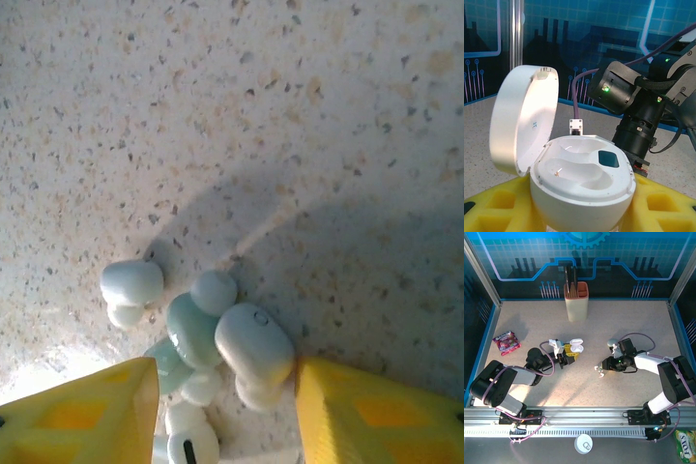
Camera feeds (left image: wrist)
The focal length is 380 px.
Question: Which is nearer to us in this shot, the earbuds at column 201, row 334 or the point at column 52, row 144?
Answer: The earbuds at column 201, row 334

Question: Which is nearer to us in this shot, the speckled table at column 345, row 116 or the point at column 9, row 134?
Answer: The speckled table at column 345, row 116

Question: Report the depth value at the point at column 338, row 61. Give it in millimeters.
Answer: 80 mm

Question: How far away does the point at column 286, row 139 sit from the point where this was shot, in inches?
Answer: 3.5 in

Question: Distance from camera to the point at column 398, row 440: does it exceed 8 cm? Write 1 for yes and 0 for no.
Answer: 0

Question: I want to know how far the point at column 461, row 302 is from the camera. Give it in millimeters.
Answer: 74 mm

